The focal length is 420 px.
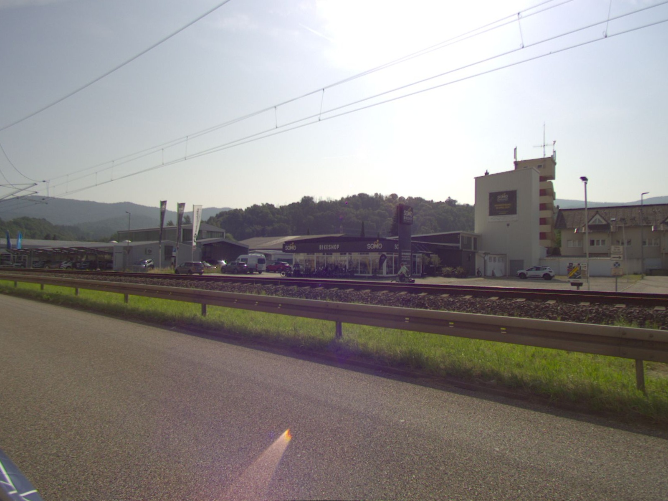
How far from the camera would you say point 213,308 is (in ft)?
34.5

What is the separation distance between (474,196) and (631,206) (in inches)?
1307

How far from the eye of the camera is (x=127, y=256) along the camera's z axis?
6519 cm

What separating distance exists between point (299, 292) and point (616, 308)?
328 inches

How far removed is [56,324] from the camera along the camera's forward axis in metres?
9.45

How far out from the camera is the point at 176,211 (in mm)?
53867

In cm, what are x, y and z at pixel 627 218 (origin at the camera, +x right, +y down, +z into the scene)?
(4925, -525, 7104)

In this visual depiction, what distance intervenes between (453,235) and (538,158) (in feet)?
119

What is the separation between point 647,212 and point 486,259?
126 feet

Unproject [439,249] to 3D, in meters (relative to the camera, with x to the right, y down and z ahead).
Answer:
(12.81, -0.06, 50.70)

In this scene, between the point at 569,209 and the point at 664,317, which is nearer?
the point at 664,317

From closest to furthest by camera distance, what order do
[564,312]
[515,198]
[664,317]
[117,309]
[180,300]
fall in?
1. [664,317]
2. [564,312]
3. [180,300]
4. [117,309]
5. [515,198]

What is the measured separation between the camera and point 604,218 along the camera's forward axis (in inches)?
2827

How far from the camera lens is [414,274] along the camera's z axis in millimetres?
25925

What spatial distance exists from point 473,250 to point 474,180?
10.3 metres

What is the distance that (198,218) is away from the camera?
55074 millimetres

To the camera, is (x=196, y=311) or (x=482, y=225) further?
(x=482, y=225)

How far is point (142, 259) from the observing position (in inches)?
2589

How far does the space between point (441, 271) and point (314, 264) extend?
48.1 feet

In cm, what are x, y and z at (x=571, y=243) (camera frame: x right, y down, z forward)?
(4215, -128, 7478)

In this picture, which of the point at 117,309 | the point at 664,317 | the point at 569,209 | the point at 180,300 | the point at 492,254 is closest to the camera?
the point at 664,317

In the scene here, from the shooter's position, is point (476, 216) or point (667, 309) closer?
point (667, 309)

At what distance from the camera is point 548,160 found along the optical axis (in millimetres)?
79643
